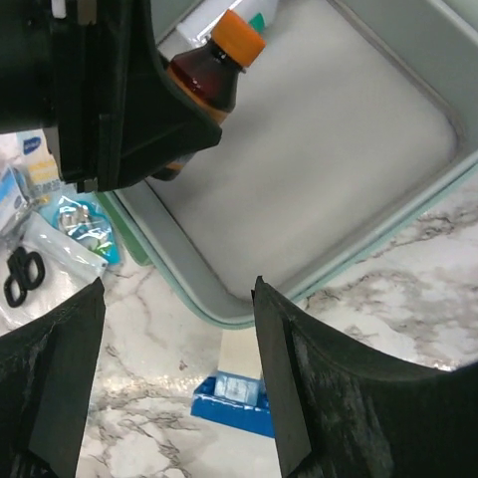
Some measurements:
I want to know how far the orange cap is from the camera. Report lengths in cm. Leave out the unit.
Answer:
20.5
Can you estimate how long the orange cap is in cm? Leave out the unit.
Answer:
2.7
